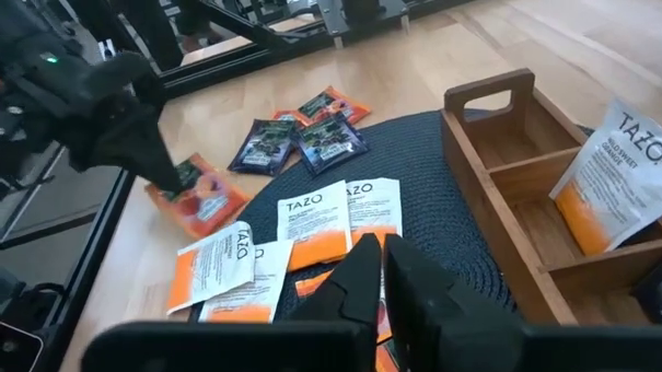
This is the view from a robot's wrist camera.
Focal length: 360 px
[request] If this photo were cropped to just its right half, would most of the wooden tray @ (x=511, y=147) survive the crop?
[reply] Yes
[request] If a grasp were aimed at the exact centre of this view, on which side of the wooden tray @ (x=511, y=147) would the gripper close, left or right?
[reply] Left
